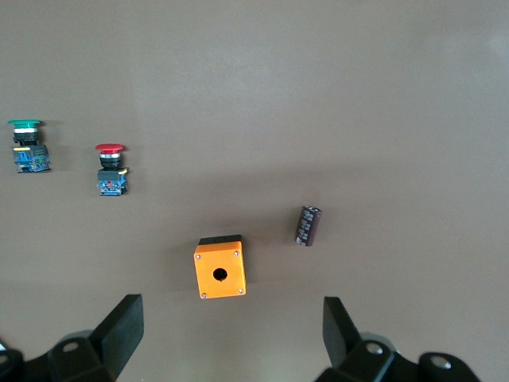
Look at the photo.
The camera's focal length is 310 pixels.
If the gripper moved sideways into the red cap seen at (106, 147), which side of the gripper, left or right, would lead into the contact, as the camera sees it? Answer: left
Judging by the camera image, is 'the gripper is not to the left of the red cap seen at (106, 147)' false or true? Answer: true
